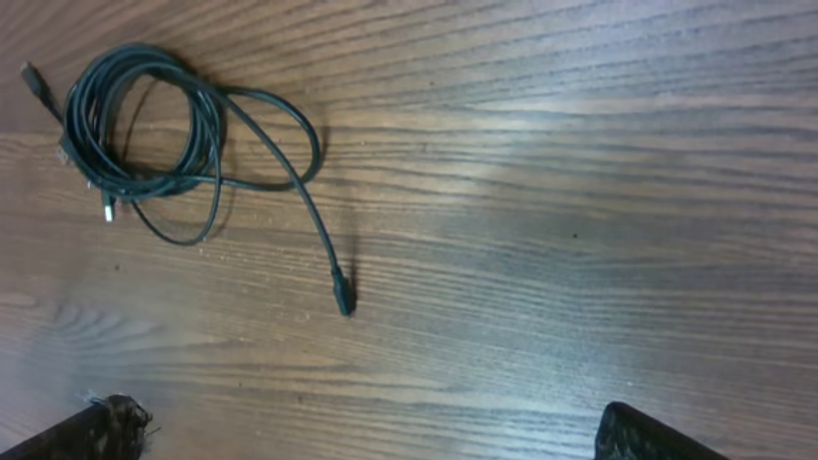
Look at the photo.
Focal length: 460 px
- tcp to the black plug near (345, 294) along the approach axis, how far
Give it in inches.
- 7 inches
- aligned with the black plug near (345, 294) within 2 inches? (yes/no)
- no
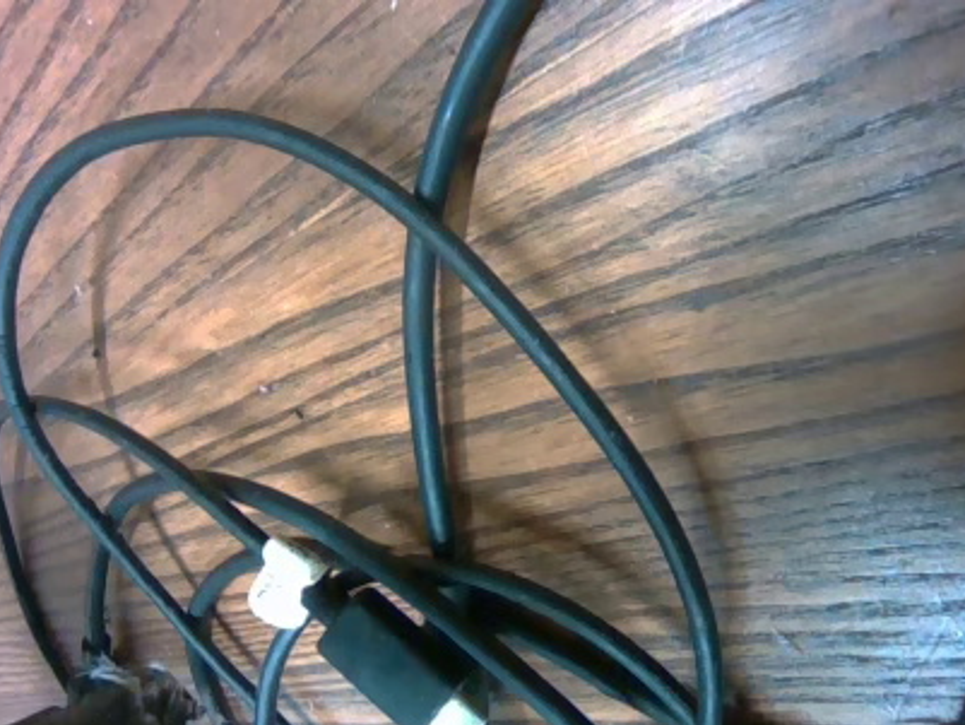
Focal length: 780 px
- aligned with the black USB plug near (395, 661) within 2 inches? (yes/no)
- yes
